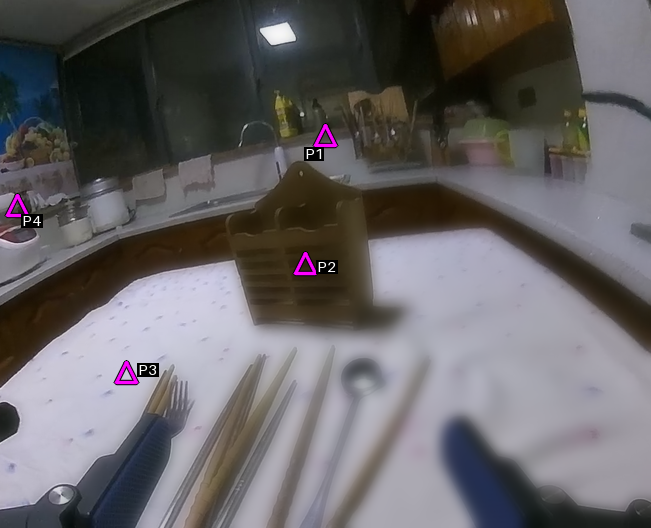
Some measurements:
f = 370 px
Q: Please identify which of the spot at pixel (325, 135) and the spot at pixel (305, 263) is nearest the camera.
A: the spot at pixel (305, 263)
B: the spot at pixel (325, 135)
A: A
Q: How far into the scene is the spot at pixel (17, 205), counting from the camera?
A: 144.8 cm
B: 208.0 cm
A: A
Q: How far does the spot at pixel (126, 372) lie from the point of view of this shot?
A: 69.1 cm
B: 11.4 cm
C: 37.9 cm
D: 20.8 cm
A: C
